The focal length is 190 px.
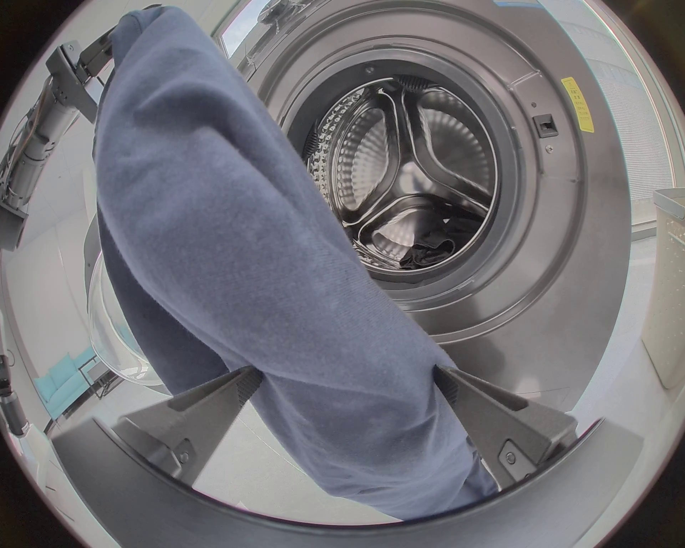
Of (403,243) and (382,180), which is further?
(403,243)

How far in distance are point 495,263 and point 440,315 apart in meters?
0.093

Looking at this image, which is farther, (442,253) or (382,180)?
(382,180)

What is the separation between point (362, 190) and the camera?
19.58 inches

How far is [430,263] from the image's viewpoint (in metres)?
0.275

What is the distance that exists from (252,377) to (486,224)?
0.283 metres

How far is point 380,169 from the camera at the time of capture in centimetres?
43.5

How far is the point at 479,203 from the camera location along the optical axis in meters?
0.355

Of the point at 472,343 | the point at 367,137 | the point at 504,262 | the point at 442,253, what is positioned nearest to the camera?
the point at 504,262

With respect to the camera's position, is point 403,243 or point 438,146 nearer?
point 438,146

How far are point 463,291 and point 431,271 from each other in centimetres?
6.9

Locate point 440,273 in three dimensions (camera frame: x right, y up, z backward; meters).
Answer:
(0.130, -0.001, -0.231)

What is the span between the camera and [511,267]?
152 millimetres

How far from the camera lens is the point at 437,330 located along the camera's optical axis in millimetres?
231

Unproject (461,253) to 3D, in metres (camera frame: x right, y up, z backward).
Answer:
(0.164, 0.028, -0.229)

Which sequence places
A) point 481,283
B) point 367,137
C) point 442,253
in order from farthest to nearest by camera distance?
point 367,137, point 442,253, point 481,283

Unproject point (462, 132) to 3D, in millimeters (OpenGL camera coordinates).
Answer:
(272, 321, -311)

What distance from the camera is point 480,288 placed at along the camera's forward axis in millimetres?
178

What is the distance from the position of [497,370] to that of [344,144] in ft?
2.019

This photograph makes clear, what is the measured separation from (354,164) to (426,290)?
0.428 m

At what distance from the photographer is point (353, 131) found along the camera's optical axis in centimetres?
43.9

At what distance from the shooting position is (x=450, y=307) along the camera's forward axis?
20.8cm

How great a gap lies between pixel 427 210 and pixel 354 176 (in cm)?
22.8
